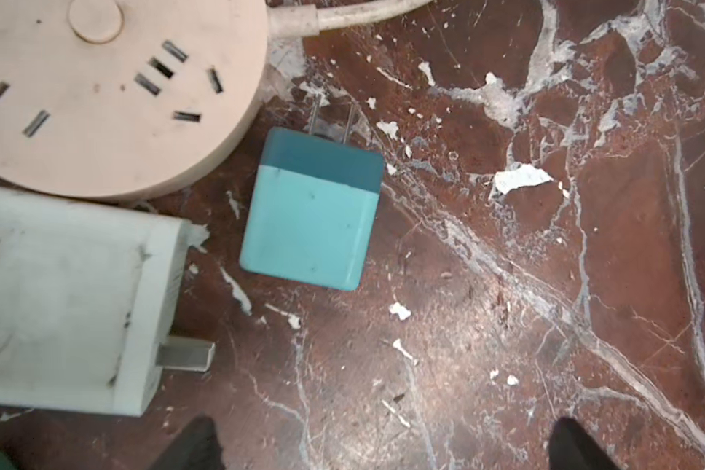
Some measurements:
Question: Is the width of the teal plug above 3cm? Answer yes or no.
Answer: Yes

Question: Estimate depth: the pink round socket strip. [cm] Answer in a sentence.
Answer: I'd say 14.6cm.

Question: how far the teal plug near (316, 196) from the pink round socket strip near (83, 22)
[cm] Tell me briefly.
Answer: Looks like 8.5cm.

